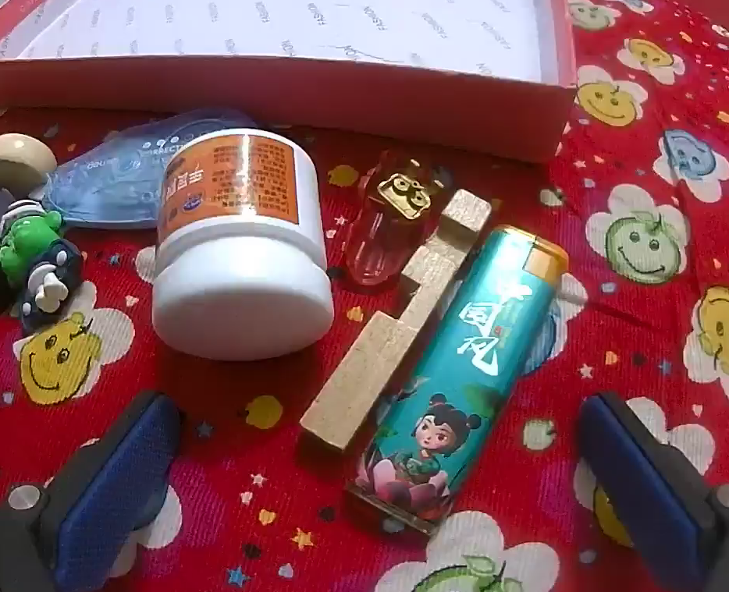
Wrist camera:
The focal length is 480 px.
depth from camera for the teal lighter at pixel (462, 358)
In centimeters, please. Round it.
roughly 11 cm
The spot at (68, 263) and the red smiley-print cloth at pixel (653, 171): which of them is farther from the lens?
the red smiley-print cloth at pixel (653, 171)
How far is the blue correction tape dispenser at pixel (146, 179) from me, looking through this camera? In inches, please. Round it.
roughly 5 in
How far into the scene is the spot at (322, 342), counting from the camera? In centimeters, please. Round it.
roughly 12 cm
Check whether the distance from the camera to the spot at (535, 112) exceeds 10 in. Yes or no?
no
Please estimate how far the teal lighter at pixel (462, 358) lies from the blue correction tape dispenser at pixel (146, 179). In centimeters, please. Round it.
roughly 11 cm
